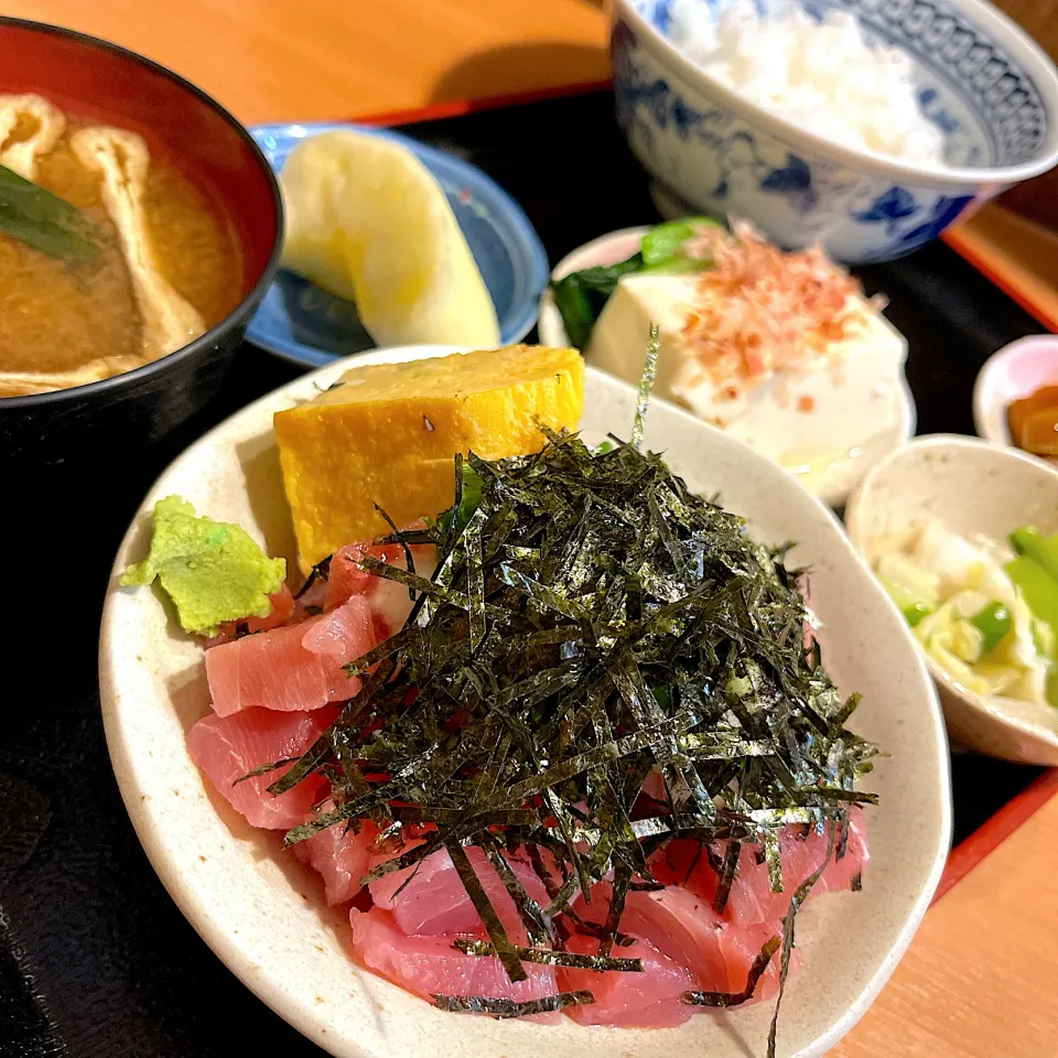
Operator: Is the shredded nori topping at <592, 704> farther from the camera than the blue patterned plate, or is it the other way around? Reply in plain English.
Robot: My answer is the blue patterned plate.
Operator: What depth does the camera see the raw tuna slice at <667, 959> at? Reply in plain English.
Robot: 25.5 centimetres.
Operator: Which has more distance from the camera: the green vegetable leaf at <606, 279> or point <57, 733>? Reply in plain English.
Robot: That would be the green vegetable leaf at <606, 279>.
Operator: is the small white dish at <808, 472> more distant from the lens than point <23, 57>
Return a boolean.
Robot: True
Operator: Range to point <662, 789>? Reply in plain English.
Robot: Approximately 25.9 centimetres.
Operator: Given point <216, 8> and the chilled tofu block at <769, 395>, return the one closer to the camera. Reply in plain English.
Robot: The chilled tofu block at <769, 395> is in front.
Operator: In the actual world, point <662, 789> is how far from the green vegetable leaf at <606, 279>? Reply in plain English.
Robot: It's about 16.9 centimetres.
